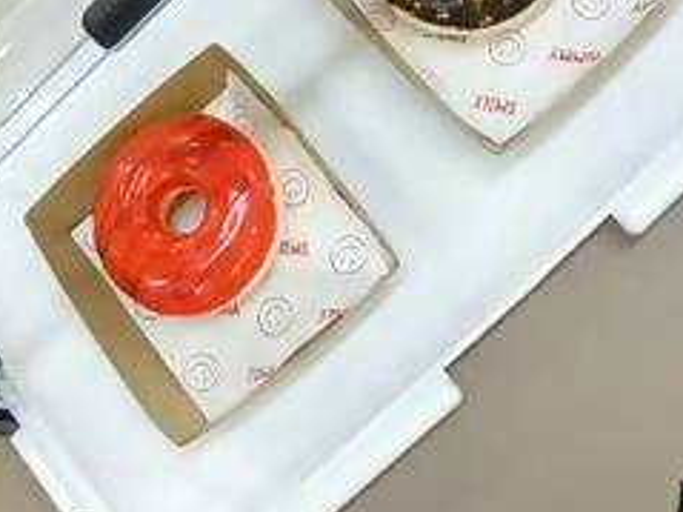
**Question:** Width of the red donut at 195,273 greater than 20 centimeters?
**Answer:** No

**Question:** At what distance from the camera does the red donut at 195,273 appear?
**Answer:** About 465 millimeters

